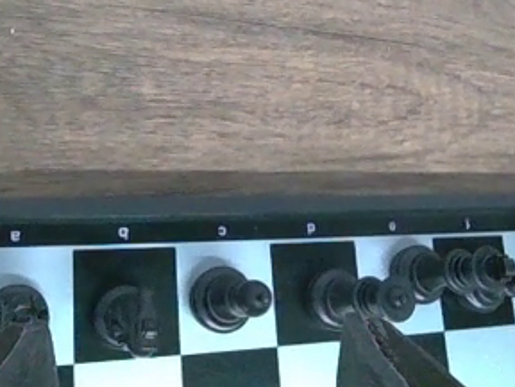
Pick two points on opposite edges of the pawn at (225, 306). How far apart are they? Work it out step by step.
True size ≈ 1.8 cm
Edges: (214, 329), (241, 275)
Size in pixels = √((241 − 214)² + (329 − 275)²) = 60 px
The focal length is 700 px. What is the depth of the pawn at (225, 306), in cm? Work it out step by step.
Depth = focal length × true size / size in pixels = 700 × 1.8 / 60 = 21.0 cm
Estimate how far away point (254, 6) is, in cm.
26.7
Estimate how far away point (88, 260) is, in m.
0.20
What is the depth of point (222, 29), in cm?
25.9
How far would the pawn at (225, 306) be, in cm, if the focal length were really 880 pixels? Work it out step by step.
Depth = focal length × true size / size in pixels = 880 × 1.8 / 60 = 26.4 cm
